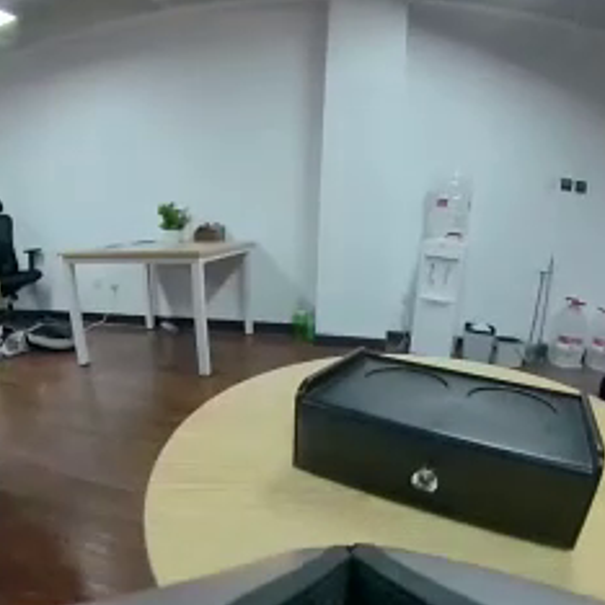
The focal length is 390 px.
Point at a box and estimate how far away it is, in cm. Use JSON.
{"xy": [474, 448], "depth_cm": 26.8}
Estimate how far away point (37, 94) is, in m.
2.54
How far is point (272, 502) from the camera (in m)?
0.30
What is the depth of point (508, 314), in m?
2.84
